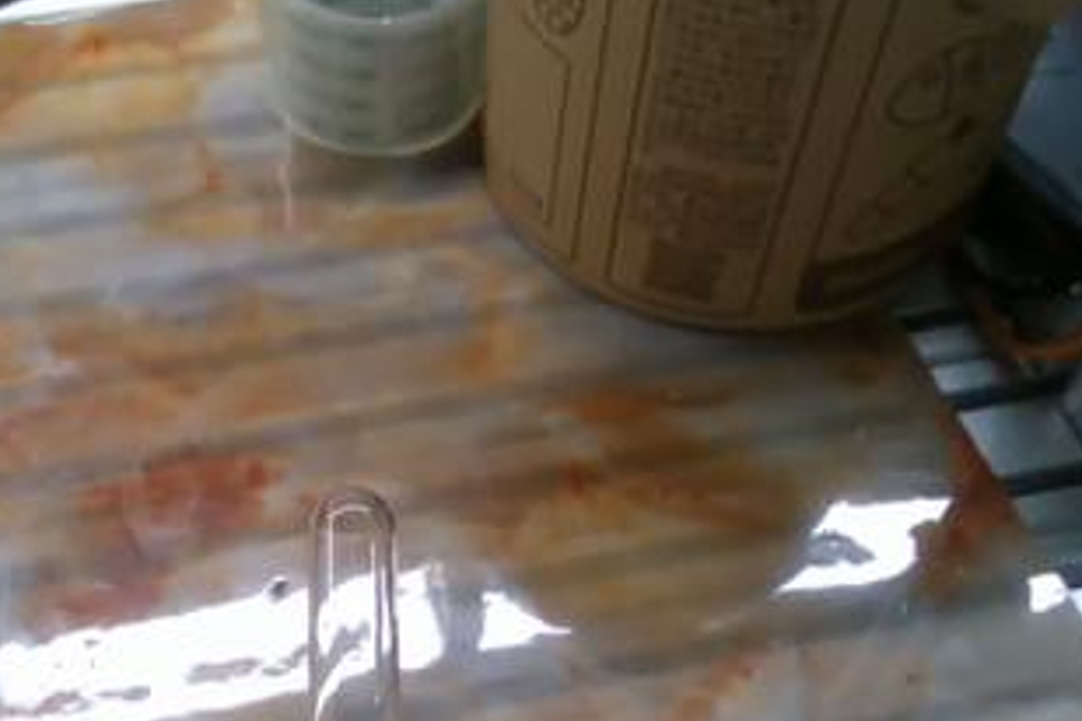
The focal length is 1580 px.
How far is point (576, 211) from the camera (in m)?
0.580
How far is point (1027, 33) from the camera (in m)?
0.509
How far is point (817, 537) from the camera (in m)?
0.551
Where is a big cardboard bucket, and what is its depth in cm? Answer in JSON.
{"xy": [744, 113], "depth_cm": 51.0}
